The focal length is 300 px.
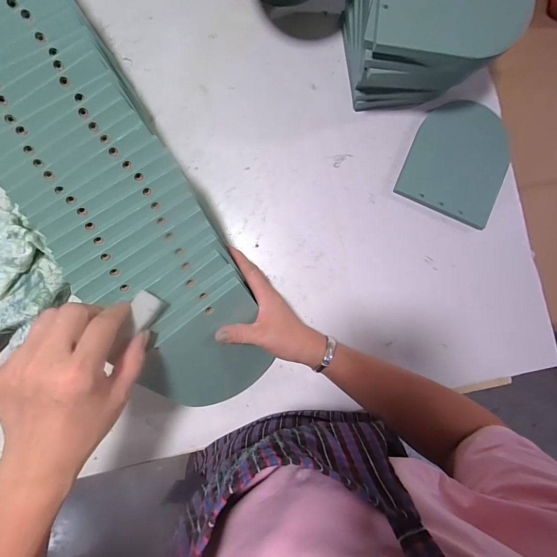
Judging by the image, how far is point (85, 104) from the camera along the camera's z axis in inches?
11.82

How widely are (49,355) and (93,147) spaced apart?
8.24 inches

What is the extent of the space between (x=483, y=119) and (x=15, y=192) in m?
0.61

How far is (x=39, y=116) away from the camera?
296 millimetres

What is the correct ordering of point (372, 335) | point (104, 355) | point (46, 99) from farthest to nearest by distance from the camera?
point (372, 335)
point (46, 99)
point (104, 355)

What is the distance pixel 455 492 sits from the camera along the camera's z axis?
224 millimetres

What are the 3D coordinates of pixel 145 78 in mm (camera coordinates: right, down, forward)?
(-197, -297, 439)

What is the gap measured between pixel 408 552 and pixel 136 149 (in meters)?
0.38

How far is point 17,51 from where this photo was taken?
0.29 meters

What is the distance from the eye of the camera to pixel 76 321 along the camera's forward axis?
22.7 cm

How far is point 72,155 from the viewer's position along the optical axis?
29.8 cm

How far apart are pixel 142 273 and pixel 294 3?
0.47 meters

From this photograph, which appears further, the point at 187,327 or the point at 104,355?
the point at 187,327

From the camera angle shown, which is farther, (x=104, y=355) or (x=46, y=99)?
(x=46, y=99)

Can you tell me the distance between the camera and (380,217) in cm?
45.3

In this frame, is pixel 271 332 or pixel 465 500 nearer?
pixel 465 500

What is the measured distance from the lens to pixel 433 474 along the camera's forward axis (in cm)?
24.4

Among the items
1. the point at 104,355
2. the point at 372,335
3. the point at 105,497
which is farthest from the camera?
the point at 105,497

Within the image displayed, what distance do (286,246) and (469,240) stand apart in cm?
29.2

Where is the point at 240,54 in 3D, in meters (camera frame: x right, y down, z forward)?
(-0.058, -0.336, 0.444)

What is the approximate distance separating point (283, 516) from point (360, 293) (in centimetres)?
30.2

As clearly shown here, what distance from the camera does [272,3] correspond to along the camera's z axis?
0.45 m

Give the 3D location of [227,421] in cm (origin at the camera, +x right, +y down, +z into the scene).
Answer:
(-7.4, 20.8, 42.9)
